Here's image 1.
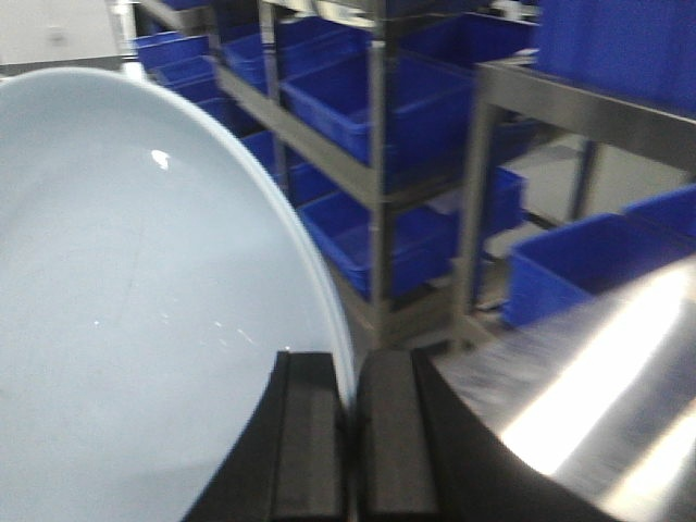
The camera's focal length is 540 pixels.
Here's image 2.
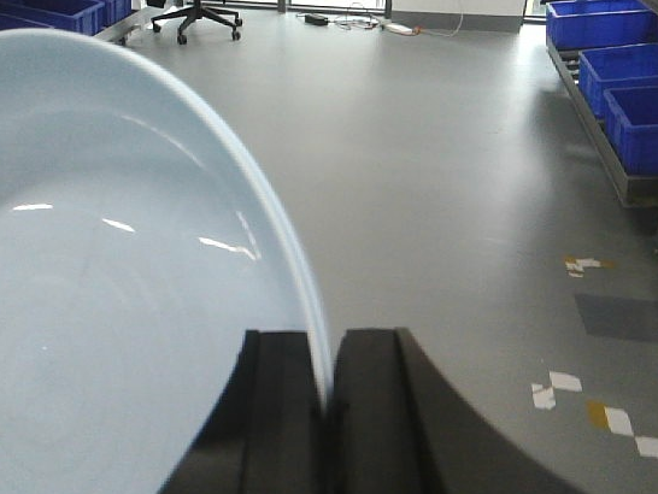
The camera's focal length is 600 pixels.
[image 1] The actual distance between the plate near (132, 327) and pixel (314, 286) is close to 0.069 m.
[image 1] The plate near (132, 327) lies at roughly 0.166 m from the camera.
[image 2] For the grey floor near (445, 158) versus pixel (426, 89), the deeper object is pixel (426, 89).
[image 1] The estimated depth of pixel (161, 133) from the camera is 0.153 m.
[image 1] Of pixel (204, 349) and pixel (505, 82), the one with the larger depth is pixel (505, 82).
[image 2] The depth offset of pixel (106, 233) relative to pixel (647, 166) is -1.718 m.
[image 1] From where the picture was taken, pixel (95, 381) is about 0.167 m away.
